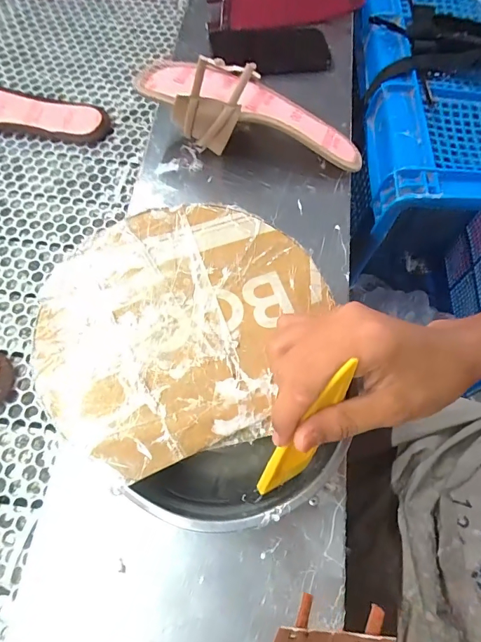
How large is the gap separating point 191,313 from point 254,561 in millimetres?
200

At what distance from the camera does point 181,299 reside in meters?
0.310

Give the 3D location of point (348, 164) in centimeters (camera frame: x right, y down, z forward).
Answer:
(12.1, -17.1, 44.5)

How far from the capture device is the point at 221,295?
0.311 m

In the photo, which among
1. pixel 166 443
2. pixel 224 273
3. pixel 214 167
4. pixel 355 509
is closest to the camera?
pixel 166 443

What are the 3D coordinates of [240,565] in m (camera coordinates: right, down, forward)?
(0.000, 0.191, 0.285)

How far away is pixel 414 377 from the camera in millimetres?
216

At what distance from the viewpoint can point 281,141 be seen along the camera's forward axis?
472 mm

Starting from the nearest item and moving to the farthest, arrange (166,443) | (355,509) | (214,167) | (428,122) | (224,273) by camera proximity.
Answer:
(166,443) → (224,273) → (355,509) → (214,167) → (428,122)

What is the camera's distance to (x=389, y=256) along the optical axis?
1.284 meters

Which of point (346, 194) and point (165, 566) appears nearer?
point (165, 566)

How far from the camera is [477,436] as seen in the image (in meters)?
0.409

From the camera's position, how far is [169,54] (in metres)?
0.590

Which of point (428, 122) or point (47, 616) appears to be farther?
point (428, 122)

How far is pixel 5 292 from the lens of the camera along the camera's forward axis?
421mm

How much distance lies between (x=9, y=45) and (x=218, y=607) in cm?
72.7

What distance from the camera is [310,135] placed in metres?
0.457

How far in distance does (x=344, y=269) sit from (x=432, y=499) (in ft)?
0.855

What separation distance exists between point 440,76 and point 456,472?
0.525 metres

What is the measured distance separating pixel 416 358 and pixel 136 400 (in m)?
0.186

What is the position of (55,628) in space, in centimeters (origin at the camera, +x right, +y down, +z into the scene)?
(-14.0, 23.3, 27.9)

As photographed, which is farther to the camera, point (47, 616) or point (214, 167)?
point (214, 167)

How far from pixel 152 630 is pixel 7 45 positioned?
2.379 ft
